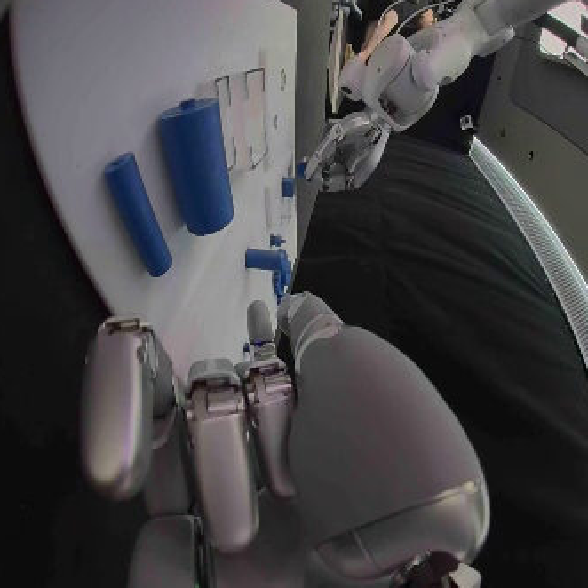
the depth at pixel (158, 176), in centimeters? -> Approximately 11.8 centimeters.
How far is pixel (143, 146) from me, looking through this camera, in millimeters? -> It's 102 millimeters away.
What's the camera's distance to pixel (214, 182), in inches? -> Approximately 4.9 inches.
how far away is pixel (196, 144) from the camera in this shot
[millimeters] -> About 110 millimeters.
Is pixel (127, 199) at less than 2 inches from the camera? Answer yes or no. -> No
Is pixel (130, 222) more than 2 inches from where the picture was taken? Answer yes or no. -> Yes
